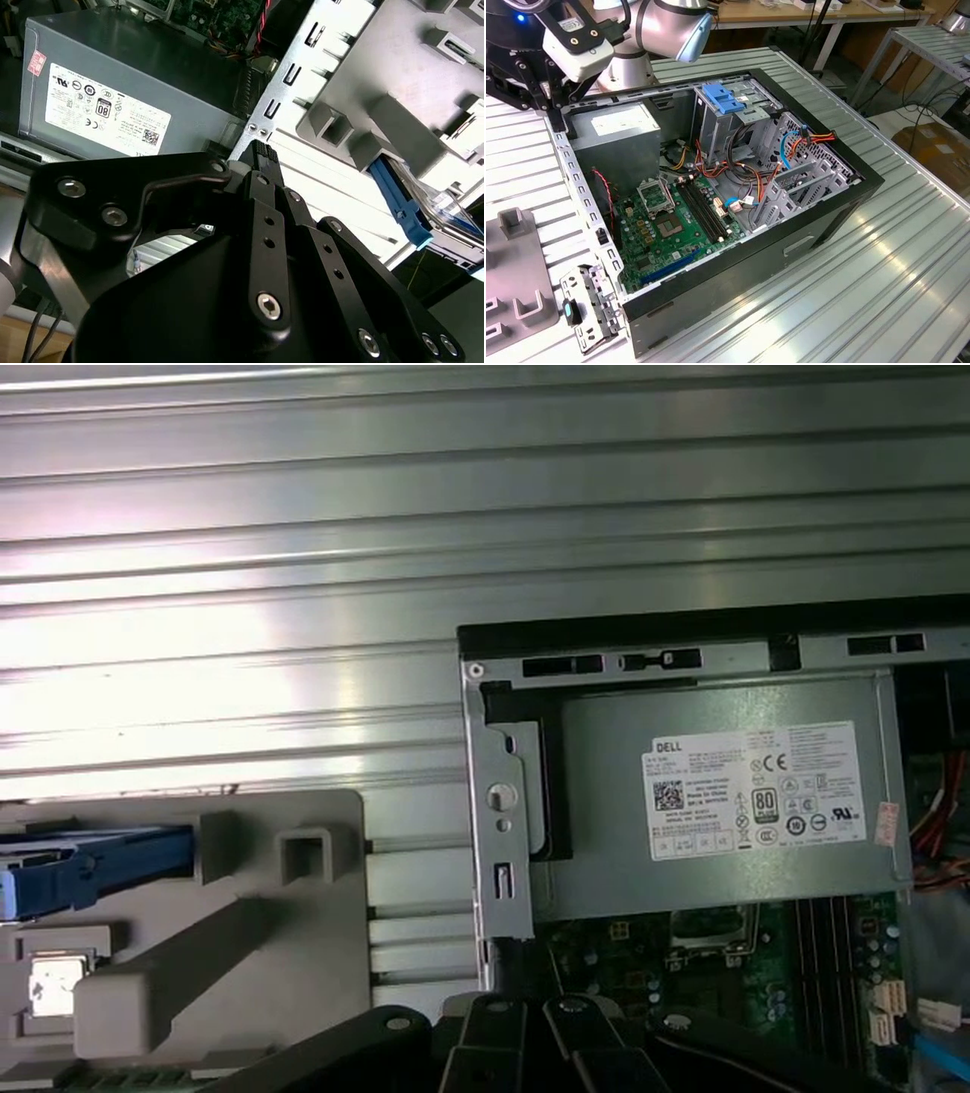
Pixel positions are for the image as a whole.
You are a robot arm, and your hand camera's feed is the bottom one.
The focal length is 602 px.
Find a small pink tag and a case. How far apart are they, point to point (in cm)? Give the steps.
Small pink tag: pixel (888, 816), depth ≈ 21.0 cm
Case: pixel (481, 818), depth ≈ 19.2 cm
Gap in the image plane ≈ 14.4 cm
Depth gap = 21.0 - 19.2 = 1.8 cm
Total distance = √(gap in the image plane² + depth gap²) = √(14.4² + 1.8²) = 14.5 cm
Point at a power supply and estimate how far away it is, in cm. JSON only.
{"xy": [606, 857], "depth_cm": 20.7}
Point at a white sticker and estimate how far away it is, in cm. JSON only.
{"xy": [754, 790], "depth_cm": 20.9}
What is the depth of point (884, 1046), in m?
0.34
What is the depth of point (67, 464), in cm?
36.8
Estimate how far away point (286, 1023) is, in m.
0.35
